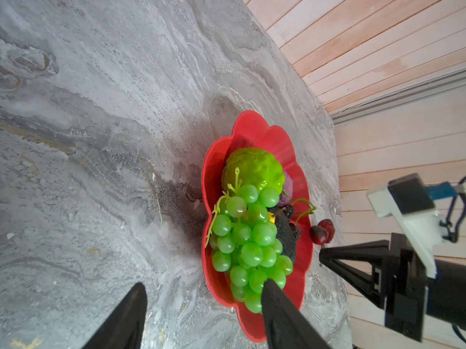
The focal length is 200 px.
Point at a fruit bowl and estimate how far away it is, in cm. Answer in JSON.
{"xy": [253, 133], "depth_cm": 26.9}
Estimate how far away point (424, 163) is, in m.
0.58
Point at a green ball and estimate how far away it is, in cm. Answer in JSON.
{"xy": [222, 221], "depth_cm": 17.9}
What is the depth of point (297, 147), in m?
0.46
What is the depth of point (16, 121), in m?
0.14
